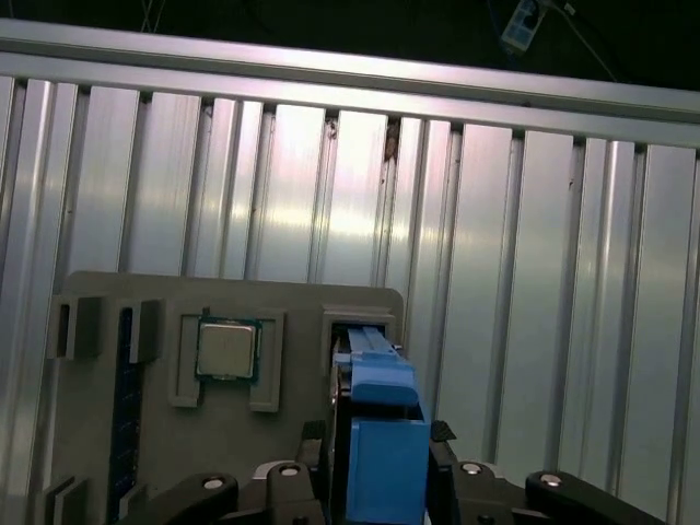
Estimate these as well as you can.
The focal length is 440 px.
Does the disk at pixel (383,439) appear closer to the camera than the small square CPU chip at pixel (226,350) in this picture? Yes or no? yes
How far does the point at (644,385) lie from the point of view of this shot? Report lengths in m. 0.274 m
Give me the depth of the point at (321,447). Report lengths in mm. 128 mm
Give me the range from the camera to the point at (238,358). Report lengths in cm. 25.1 cm
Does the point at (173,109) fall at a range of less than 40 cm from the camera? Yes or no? yes
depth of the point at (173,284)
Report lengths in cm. 26.4 cm
